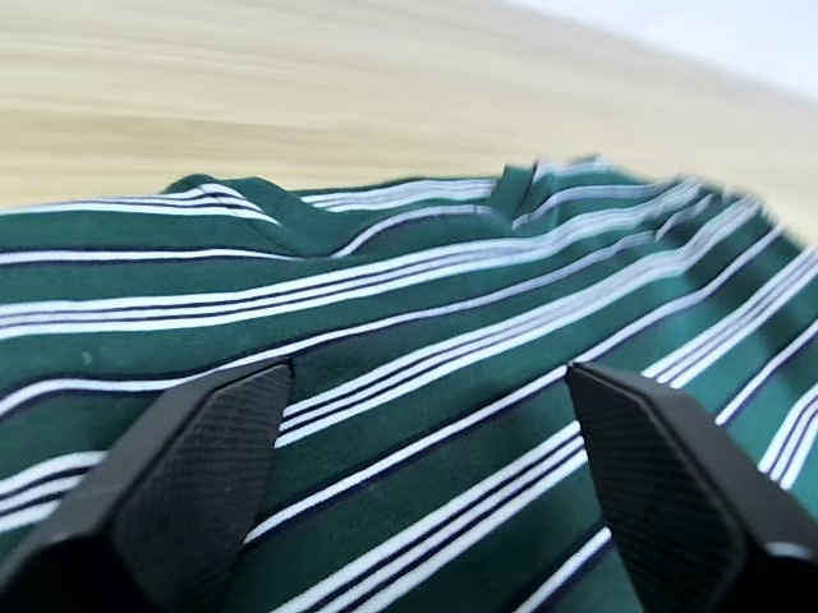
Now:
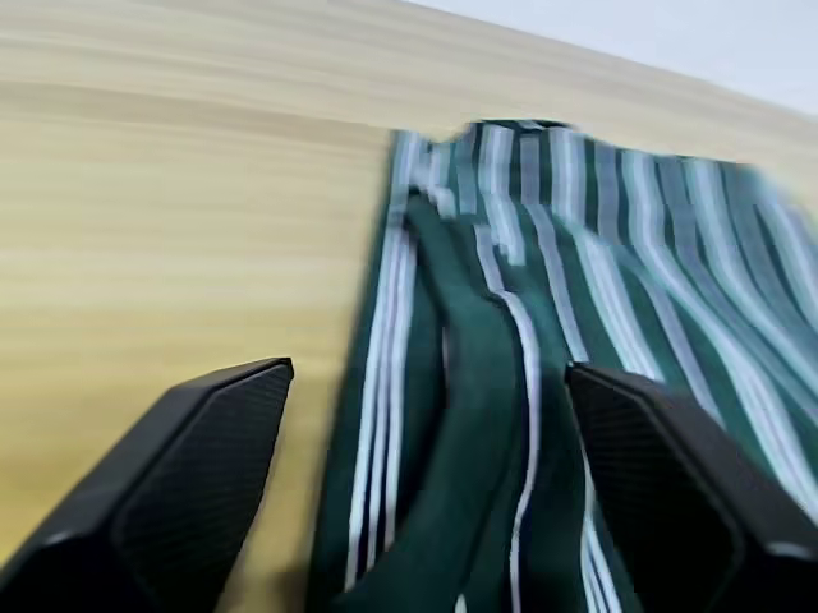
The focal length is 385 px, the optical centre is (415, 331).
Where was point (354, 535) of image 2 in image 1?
moved
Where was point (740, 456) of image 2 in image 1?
on the gripper
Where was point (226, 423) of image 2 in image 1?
on the gripper
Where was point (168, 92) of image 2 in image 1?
[10, 112]
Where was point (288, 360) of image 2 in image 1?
on the gripper
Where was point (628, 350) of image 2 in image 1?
hidden
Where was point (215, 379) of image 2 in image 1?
on the gripper
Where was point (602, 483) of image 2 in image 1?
on the gripper
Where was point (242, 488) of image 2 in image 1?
on the gripper
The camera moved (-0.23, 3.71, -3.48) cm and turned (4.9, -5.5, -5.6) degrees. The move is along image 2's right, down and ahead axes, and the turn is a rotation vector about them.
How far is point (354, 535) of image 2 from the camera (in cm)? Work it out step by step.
In image 1: it moved, so can't triangulate
Estimated depth ≈ 8.0 cm
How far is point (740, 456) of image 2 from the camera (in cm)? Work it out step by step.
In image 1: it moves with the camera, so can't triangulate
Estimated depth ≈ 5.7 cm
